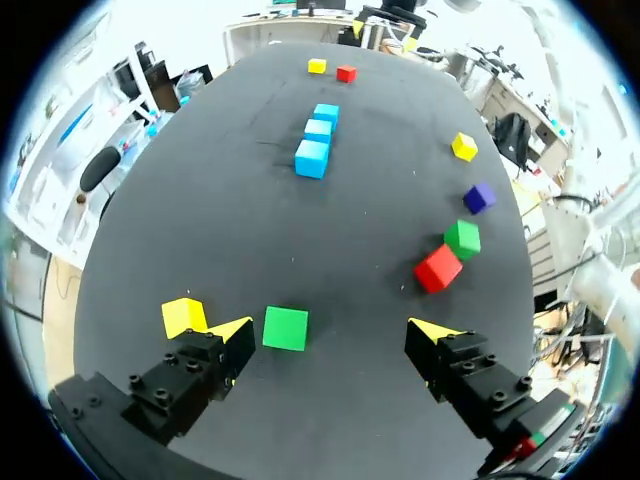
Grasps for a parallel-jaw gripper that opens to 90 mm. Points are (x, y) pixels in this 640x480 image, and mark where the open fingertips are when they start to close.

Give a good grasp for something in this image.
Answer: [[257, 323], [320, 333]]

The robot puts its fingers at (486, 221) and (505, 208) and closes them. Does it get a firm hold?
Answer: No

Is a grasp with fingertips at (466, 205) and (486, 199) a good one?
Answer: Yes

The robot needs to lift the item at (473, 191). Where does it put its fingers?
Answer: [[465, 184], [486, 222]]

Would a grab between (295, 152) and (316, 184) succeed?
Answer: Yes

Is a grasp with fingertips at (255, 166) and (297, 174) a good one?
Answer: No

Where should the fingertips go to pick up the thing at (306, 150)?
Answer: [[290, 160], [334, 169]]

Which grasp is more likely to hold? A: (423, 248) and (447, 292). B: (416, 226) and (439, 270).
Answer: A

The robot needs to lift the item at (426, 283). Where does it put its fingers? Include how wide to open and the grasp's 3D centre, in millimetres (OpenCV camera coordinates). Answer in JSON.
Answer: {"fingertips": [[413, 254], [451, 287]], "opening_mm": 54, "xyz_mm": [102, 26, 188]}

